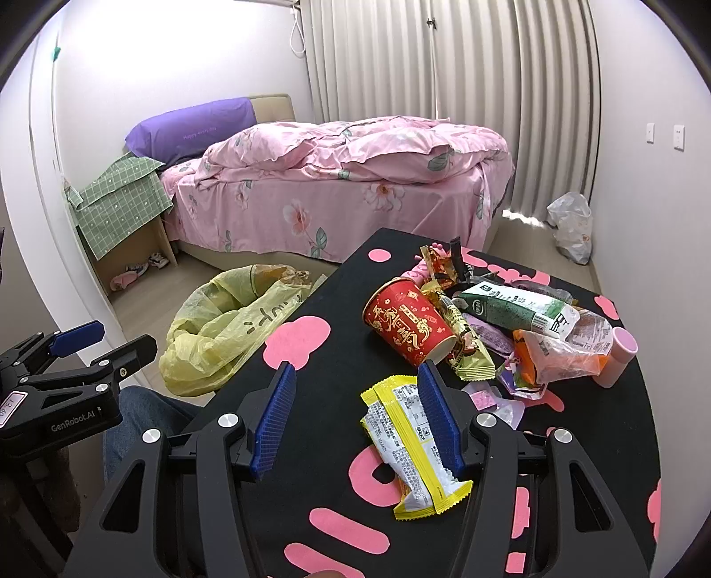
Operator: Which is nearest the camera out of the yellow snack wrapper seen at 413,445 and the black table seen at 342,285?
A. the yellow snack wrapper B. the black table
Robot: A
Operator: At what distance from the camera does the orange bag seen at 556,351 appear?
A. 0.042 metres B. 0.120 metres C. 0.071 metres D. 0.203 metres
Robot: D
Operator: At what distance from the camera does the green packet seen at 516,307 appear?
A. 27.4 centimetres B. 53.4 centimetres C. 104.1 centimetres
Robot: A
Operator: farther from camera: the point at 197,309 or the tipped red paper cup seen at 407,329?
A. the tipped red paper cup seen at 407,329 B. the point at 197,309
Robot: B
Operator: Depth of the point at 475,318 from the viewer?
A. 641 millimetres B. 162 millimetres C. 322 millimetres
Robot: C
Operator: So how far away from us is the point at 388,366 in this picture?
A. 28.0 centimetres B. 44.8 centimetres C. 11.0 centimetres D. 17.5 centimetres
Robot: A
